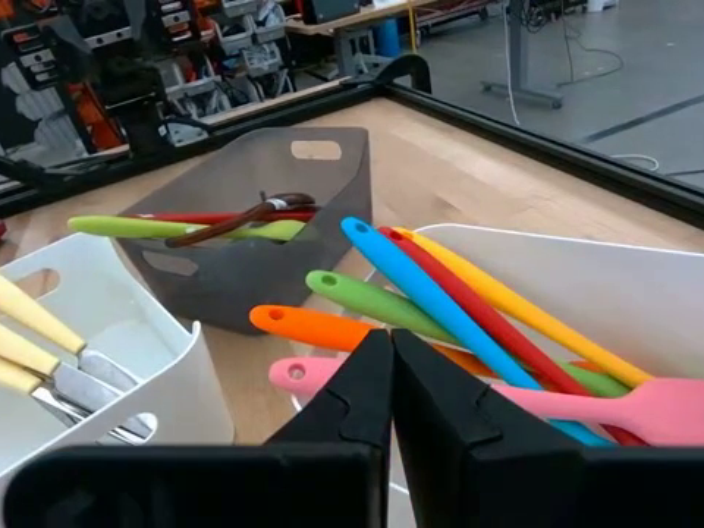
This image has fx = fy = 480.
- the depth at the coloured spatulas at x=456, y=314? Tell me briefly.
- I'd estimate 0.206 meters.
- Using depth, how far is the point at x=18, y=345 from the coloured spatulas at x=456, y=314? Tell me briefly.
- Just about 0.247 meters.
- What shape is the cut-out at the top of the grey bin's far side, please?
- It is an elongated oval with rounded ends.
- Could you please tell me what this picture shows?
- It shows a robot gripper above a wooden tabletop with bins of colourful kitchen utensils and cutlery.
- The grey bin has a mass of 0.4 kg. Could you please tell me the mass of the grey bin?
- The grey bin has a mass of 0.4 kg.
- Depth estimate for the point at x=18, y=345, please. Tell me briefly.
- I'd estimate 0.268 meters.
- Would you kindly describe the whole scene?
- A black two-fingered gripper reaches over a light wooden table with a black edge, where two white bins and one grey bin hold various utensils. The white bin on the right has brightly coloured handles, while the one on the left has metal cutlery with pale yellow handles. Behind the table are a grey floor, cables and assorted equipment.
